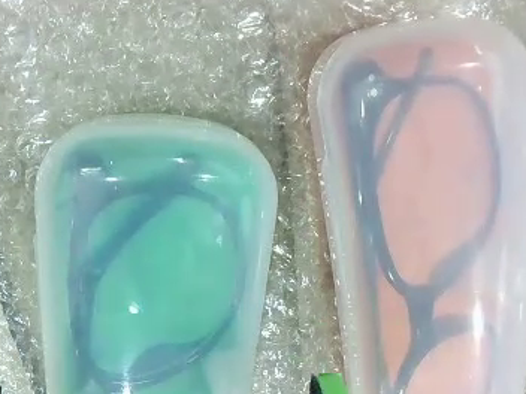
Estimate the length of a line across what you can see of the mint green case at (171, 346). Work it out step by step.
Physical size ≈ 6.4 cm
Opposite edges: (42, 346), (256, 346)
Size in pixels = 256 - 42 = 214 px
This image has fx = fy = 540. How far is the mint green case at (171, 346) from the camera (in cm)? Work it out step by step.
Depth = focal length * physical size / size in pixels = 540 * 6.4 / 214 = 16.1 cm
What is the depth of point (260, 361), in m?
0.17
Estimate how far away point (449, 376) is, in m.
0.15
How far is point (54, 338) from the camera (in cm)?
15.3
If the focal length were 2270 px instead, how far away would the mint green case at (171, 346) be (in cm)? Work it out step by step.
Depth = focal length * physical size / size in pixels = 2270 * 6.4 / 214 = 67.9 cm
